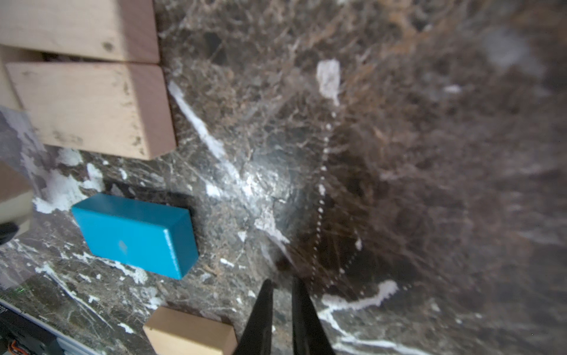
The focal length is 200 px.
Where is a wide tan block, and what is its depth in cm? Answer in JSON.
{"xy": [95, 106], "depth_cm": 7.0}
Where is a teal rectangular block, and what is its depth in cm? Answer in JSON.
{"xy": [138, 233], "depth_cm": 9.2}
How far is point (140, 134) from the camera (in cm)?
6.9
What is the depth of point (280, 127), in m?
0.07
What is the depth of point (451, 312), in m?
0.08
